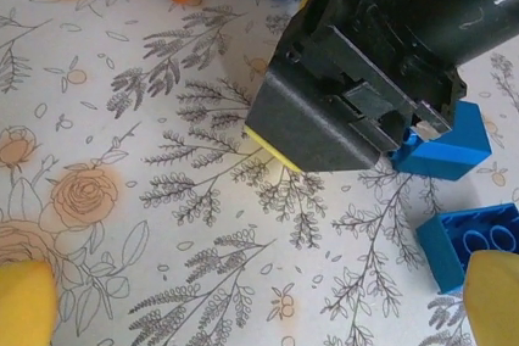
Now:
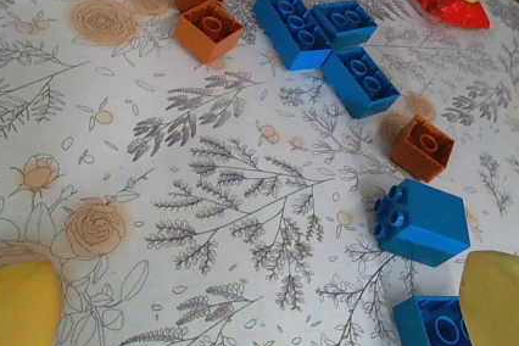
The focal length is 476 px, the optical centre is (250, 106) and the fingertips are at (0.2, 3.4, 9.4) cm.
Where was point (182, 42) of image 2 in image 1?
out of view
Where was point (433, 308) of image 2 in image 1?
[458, 224]
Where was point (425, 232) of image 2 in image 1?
[442, 145]
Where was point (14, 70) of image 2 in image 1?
out of view
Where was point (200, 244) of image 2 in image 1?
[201, 195]
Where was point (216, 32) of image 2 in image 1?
out of view
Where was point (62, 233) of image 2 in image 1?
[49, 206]
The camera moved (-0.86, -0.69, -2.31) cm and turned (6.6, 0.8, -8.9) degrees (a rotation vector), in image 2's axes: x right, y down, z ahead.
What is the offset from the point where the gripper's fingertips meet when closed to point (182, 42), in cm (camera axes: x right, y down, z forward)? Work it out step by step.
Match in image 1: out of view, so can't triangulate
Depth by eye ~ 31.2 cm
Right of the camera = (x - centre x) * depth / focal length = (182 - 250) * 31.2 / 476 = -4.5 cm
Down from the camera = (y - centre y) * depth / focal length = (42 - 106) * 31.2 / 476 = -4.2 cm
Offset = (right, down, depth) - fingertips = (-4.5, -4.2, 31.2) - (0.2, 3.4, 9.4) = (-4.7, -7.6, 21.8) cm
Would closing now pinch that exact spot? no
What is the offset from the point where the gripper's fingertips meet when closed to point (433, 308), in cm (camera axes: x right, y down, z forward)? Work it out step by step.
Match in image 1: (458, 224)
Lens distortion: small
Corrected for the turn = (458, 224) rotated by (-6.6, -0.8, 8.9) degrees = (433, 315)
Parallax in y = 315 - 308 = 7 px, too small to triangulate
Depth by eye ~ 24.1 cm
Right of the camera ~ 9.4 cm
Down from the camera ~ 10.3 cm
Offset = (right, down, depth) - fingertips = (9.4, 10.3, 24.1) - (0.2, 3.4, 9.4) = (9.2, 6.9, 14.7) cm
Would closing now pinch that exact spot? no
